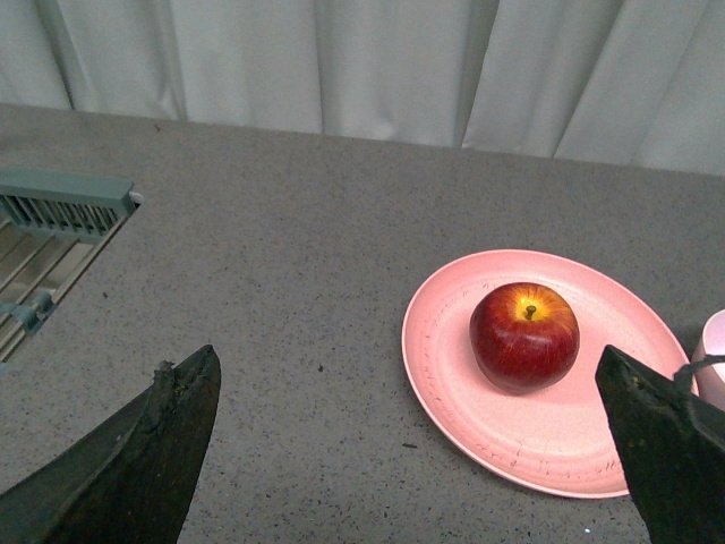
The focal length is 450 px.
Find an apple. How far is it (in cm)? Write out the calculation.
Pixel: (526, 337)
Opposite edges: (507, 283), (542, 387)
Span in pixels = √((542 - 507)² + (387 - 283)²) = 110 px
Actual span ≈ 8.0 cm
Distance = focal length × actual span / span in pixels = 450 × 8.0 / 110 = 32.7 cm
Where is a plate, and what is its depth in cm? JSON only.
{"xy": [453, 390], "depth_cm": 35.8}
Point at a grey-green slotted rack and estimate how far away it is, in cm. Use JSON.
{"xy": [57, 221], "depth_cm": 57.9}
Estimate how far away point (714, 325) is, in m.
0.370
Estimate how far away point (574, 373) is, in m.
0.372
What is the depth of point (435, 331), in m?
0.397
